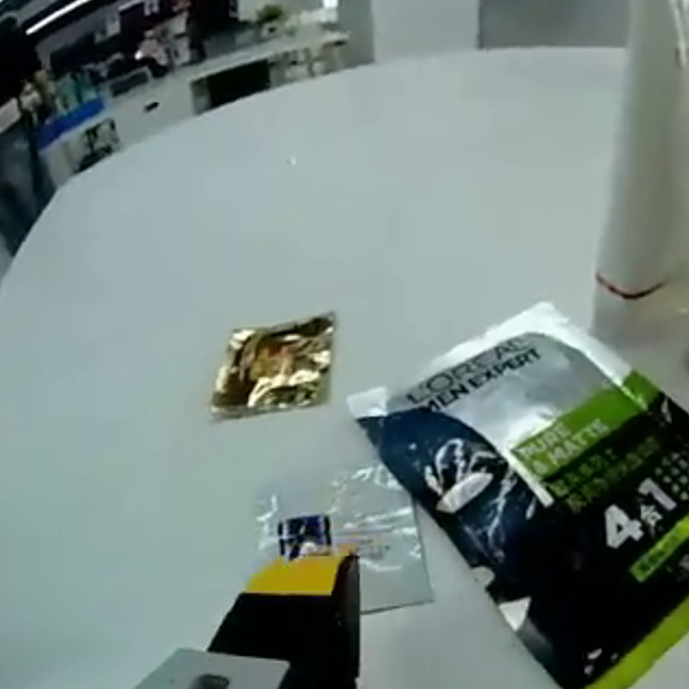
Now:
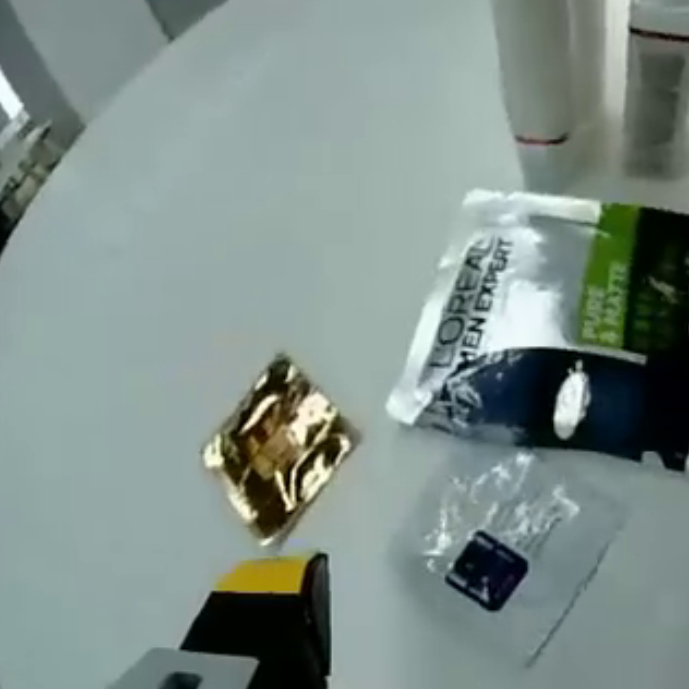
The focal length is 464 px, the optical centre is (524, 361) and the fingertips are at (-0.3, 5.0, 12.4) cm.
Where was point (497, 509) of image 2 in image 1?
[352, 513]
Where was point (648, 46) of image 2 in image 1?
out of view
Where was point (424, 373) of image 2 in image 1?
[398, 396]
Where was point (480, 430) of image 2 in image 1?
[391, 456]
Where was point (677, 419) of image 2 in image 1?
[532, 567]
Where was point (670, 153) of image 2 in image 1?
out of view
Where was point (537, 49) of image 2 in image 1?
[636, 198]
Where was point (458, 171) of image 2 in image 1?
[552, 282]
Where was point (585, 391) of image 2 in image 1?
[484, 490]
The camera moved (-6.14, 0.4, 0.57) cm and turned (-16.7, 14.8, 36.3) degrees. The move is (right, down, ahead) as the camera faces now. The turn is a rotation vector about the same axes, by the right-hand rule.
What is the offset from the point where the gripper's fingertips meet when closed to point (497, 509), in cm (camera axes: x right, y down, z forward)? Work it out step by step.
In image 1: (352, 513)
Lens distortion: significant, but it mostly cancels in the depth
Corrected for the turn = (352, 513) rotated by (16.7, -14.8, -36.3) degrees = (320, 498)
Disparity in x = 320 - 497 = -177 px
Pixels from centre = 320 - 524 = -204 px
Depth = (focal length * move right - pixels from centre * move ahead) / disparity = (464 * (-6.14) - (-204) * 0.57) / (-177) = (-2848.96 - (-116.28)) / (-177) = -2732.68 / (-177) = 15.4 cm
Right of the camera: about -0.9 cm
Down from the camera: about 5.1 cm
From the fingertips = (right, down, depth) - fingertips = (-0.9, 5.1, 15.4) - (-0.3, 5.0, 12.4) = (-0.6, 0.1, 3.0) cm
Is that point where the fingertips would close? no
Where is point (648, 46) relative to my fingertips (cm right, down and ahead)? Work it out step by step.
In image 1: out of view, so can't triangulate
Estimated depth: about 14.1 cm
Right of the camera: about 4.7 cm
Down from the camera: about -11.9 cm
From the fingertips = (right, down, depth) - fingertips = (4.7, -11.9, 14.1) - (-0.3, 5.0, 12.4) = (5.0, -16.9, 1.7) cm
Is that point where the fingertips would close? no
